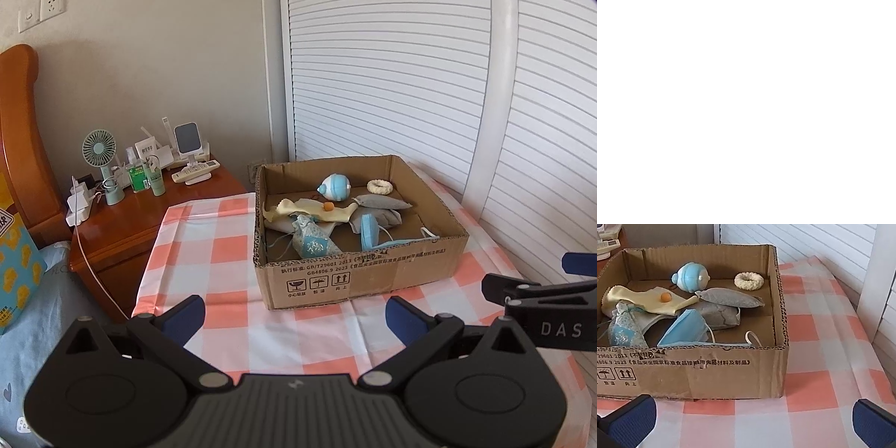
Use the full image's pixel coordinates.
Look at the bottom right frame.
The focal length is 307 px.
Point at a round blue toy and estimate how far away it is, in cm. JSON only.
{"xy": [690, 277], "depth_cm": 42.3}
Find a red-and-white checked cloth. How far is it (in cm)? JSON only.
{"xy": [806, 396], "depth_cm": 32.2}
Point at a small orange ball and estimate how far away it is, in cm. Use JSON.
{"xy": [665, 296], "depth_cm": 38.9}
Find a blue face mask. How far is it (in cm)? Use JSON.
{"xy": [685, 330], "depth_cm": 32.9}
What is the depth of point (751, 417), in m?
0.302
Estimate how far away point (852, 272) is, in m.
0.510
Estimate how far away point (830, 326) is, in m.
0.417
